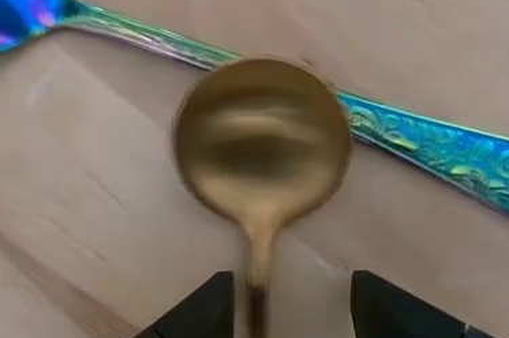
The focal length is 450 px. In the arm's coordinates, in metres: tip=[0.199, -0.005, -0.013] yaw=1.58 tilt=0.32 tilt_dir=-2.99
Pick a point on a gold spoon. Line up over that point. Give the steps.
Gold spoon: at (261, 135)
Where the gripper would land: (300, 287)
Gap right in the image ~ -0.010 m
Gap up in the image ~ 0.036 m
Image right, in the arm's axes = (cos(yaw), sin(yaw)) = (cos(1.58), sin(1.58)) = (-0.009, 1.000)
Image up, in the arm's axes = (-sin(yaw), cos(yaw)) = (-1.000, -0.009)
Move = gap right * image right + gap up * image up = -0.010 * (-0.009, 1.000) + 0.036 * (-1.000, -0.009) = (-0.036, -0.010) m
New position = tip + move = (0.199, -0.005) + (-0.036, -0.010) = (0.163, -0.015) m
Length of the move = sqrt((-0.036)**2 + (-0.010)**2) = 0.037 m
Already lined up (within 0.02 m)? 0.037 >= 0.02, so no
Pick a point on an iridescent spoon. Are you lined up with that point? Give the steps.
Iridescent spoon: at (466, 168)
Where the gripper would land: (300, 287)
Gap right in the image ~ 0.039 m
Gap up in the image ~ 0.030 m
Image right, in the arm's axes = (cos(yaw), sin(yaw)) = (cos(1.58), sin(1.58)) = (-0.009, 1.000)
Image up, in the arm's axes = (-sin(yaw), cos(yaw)) = (-1.000, -0.009)
Move = gap right * image right + gap up * image up = 0.039 * (-0.009, 1.000) + 0.030 * (-1.000, -0.009) = (-0.030, 0.039) m
New position = tip + move = (0.199, -0.005) + (-0.030, 0.039) = (0.169, 0.034) m
Length of the move = sqrt((-0.030)**2 + 0.039**2) = 0.049 m
Lined up (within 0.02 m)? 0.049 >= 0.02, so no
